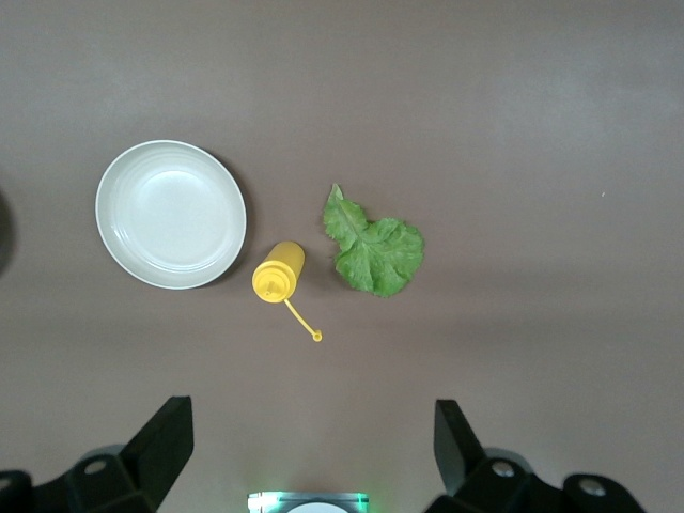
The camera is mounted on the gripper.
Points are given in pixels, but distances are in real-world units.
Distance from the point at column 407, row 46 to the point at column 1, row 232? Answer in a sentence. distance from the point at column 1, row 232 to the point at column 407, row 46 is roughly 0.606 meters
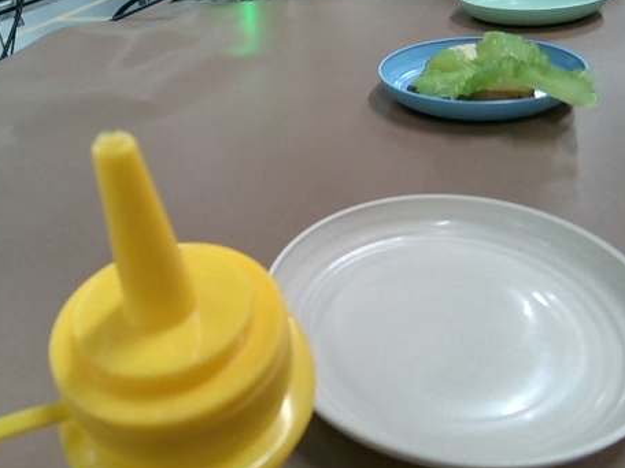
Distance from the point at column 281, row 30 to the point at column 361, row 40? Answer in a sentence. distance from the point at column 361, row 40 to the point at column 281, row 30 is roughly 0.139 meters
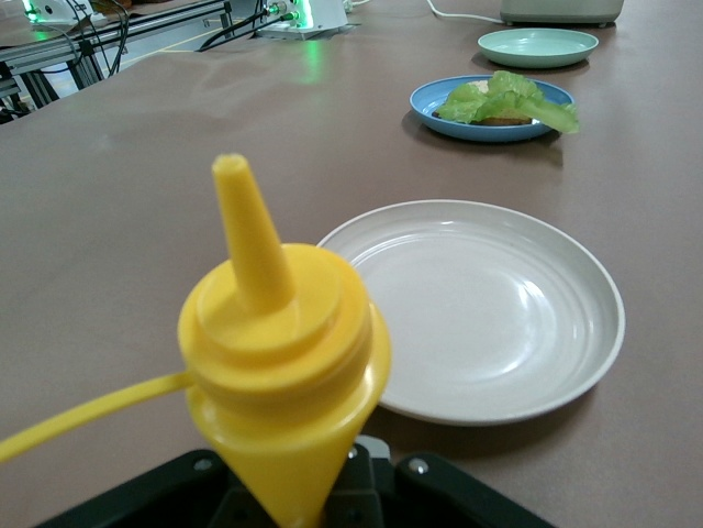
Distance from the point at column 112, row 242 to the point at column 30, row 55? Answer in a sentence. distance from the point at column 30, row 55 to the point at column 112, row 242 is roughly 1.357 meters
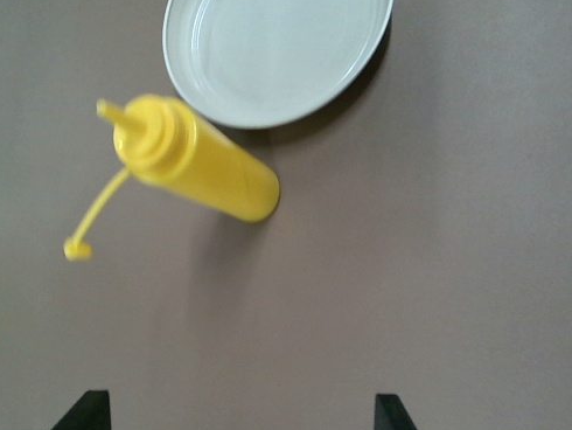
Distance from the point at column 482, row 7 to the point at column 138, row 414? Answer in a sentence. distance from the point at column 138, row 414 to the point at column 482, row 7 is roughly 0.413 meters
